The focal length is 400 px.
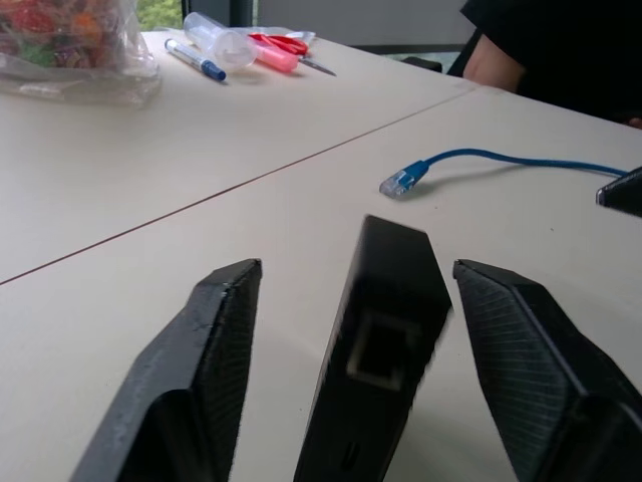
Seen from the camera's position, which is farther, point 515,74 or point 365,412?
point 515,74

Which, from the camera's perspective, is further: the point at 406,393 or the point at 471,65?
the point at 471,65

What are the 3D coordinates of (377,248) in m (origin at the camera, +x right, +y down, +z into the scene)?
(0.012, 0.001, 0.082)

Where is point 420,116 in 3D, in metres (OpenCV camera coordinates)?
(0.093, -0.116, 0.364)

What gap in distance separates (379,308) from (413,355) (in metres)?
0.011

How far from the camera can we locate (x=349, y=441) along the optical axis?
0.270 feet

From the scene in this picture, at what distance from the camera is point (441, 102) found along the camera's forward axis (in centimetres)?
42.1

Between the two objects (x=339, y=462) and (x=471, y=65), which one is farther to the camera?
(x=471, y=65)

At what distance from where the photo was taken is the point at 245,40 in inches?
15.53

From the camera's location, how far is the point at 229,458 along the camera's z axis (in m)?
0.074

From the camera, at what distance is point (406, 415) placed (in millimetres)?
78

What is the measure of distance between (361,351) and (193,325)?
0.031m

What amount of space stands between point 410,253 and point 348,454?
1.77 inches

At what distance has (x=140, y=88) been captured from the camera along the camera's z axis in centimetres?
30.4

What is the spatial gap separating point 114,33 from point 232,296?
1.017 feet

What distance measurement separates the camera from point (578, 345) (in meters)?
0.064

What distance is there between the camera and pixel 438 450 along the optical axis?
0.090 metres

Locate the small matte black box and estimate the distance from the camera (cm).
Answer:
(386, 346), 7.3 cm

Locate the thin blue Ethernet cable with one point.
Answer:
(503,159)
